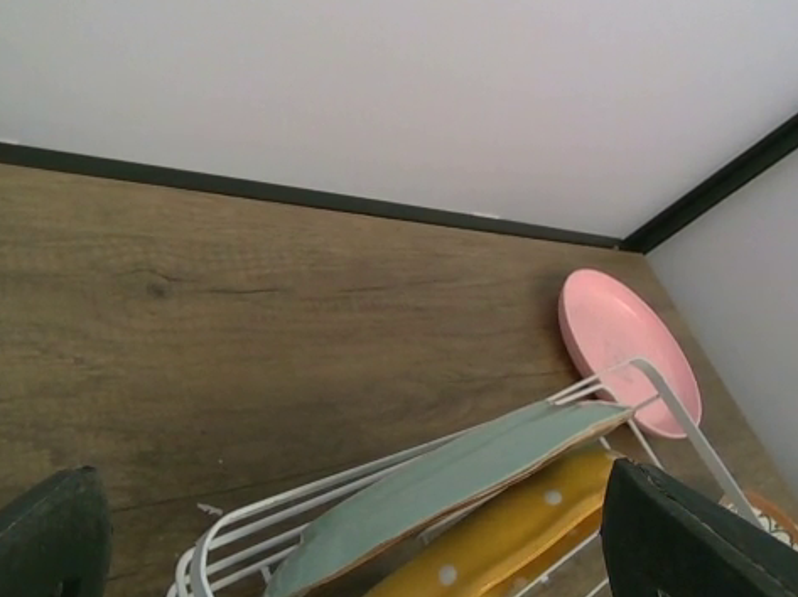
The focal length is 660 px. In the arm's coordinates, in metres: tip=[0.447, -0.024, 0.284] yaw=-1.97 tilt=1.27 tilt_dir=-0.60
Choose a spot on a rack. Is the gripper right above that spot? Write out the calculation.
Rack: at (247, 553)
Spot straight below the gripper: below the picture
Gap right in the picture ~ 0.081 m
Gap up in the picture ~ 0.083 m
Picture right, in the arm's axes = (cos(yaw), sin(yaw)) = (cos(-1.97), sin(-1.97)) = (-0.389, -0.921)
Picture up, in the arm's axes = (-sin(yaw), cos(yaw)) = (0.921, -0.389)
Move = gap right * picture right + gap up * picture up = 0.081 * (-0.389, -0.921) + 0.083 * (0.921, -0.389) = (0.045, -0.107) m
New position = tip + move = (0.447, -0.024) + (0.045, -0.107) = (0.492, -0.131) m
Distance to move = sqrt(0.045**2 + (-0.107)**2) = 0.116 m
Lined up (within 0.02 m)? 0.116 >= 0.02, so no
